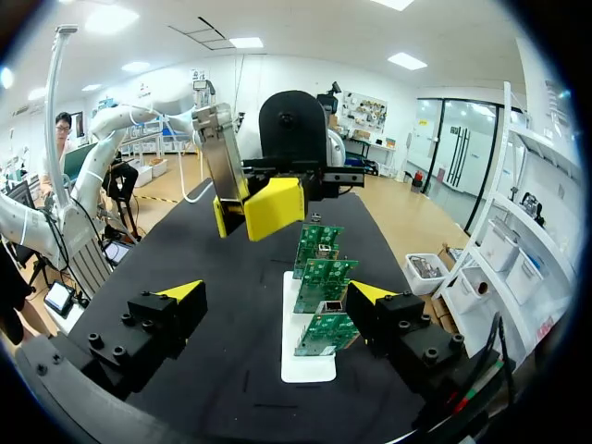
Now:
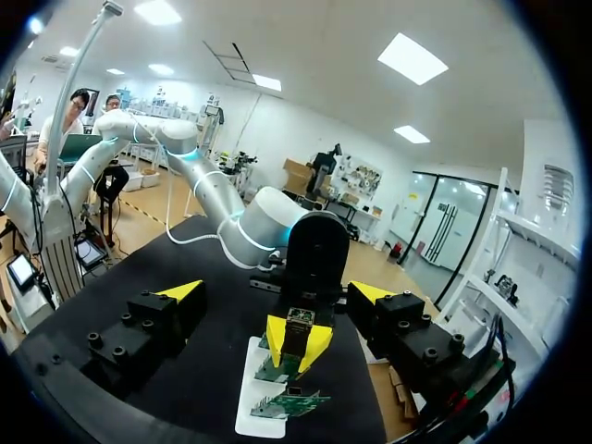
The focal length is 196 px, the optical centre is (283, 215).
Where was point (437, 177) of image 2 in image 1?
[442, 100]
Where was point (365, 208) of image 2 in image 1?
[378, 141]
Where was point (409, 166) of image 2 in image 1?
[412, 93]
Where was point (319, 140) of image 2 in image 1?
[316, 84]
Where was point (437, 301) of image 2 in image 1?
[466, 227]
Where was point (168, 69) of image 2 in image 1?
[143, 64]
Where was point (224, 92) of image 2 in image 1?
[206, 65]
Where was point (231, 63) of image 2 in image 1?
[204, 36]
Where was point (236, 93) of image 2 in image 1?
[219, 62]
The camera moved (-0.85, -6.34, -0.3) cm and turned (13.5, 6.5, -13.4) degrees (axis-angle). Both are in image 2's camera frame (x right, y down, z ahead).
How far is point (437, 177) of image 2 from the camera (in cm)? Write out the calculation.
Same point in image 1: (442, 100)
Lens distortion: too large to triangulate
Depth ≈ 322.4 cm
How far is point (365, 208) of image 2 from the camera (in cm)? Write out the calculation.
Same point in image 1: (378, 141)
Lens distortion: too large to triangulate
Depth ≈ 437.6 cm
